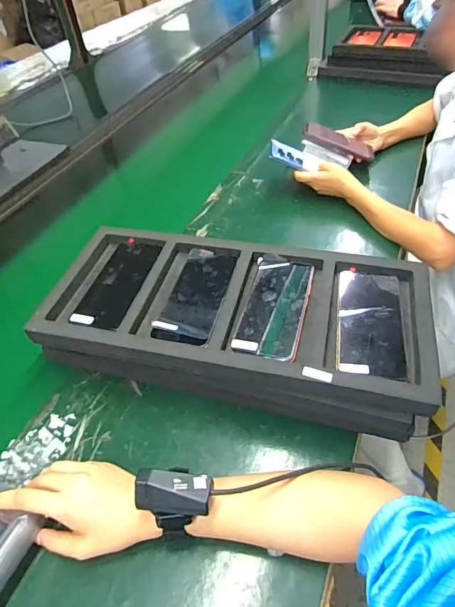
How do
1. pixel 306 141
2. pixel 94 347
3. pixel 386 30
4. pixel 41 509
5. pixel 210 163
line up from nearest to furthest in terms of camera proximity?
pixel 41 509, pixel 94 347, pixel 306 141, pixel 386 30, pixel 210 163

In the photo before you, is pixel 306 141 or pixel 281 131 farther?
pixel 281 131

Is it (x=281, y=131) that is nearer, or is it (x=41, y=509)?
(x=41, y=509)

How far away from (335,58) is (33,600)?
4.946 ft

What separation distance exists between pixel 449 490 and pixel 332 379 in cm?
97.2

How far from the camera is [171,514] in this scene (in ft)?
1.262

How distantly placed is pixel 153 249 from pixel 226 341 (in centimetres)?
20.6

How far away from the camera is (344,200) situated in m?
0.851

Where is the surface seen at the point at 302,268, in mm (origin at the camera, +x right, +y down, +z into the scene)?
(104, -49, 576)

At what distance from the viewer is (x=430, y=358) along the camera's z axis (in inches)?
17.94

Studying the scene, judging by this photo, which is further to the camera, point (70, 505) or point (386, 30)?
point (386, 30)

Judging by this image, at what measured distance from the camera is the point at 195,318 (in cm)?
52.9

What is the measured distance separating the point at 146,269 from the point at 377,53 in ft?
3.590

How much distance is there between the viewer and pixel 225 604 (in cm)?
39.8

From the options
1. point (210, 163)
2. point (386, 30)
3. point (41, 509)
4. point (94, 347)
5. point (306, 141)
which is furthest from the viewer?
point (210, 163)

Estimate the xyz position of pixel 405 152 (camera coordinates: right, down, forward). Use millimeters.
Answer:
(416, -353, 971)

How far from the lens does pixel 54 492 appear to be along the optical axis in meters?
0.404

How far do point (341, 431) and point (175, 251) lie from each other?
33.7cm

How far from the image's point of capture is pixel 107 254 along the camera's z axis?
631 millimetres

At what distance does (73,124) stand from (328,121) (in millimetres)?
869

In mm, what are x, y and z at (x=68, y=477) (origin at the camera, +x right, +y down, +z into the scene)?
(-159, 175, 416)

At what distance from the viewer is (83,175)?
1770 millimetres

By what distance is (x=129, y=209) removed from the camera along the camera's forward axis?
2.027 m
